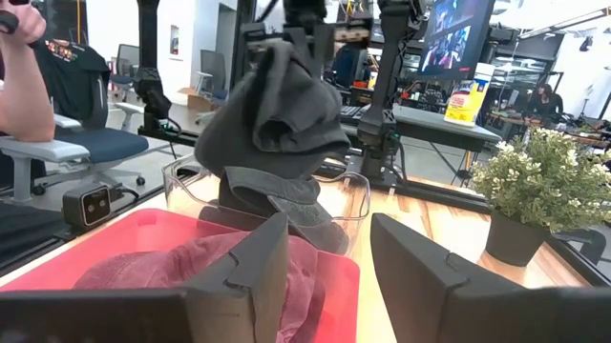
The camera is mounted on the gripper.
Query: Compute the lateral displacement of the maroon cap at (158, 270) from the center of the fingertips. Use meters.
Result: 0.134 meters left
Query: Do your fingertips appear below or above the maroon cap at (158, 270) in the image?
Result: above
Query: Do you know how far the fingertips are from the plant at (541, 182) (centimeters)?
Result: 44.8 centimeters
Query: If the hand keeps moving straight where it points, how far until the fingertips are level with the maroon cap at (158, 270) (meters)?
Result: 0.121 meters
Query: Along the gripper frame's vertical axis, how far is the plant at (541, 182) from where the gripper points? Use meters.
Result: 0.105 meters down
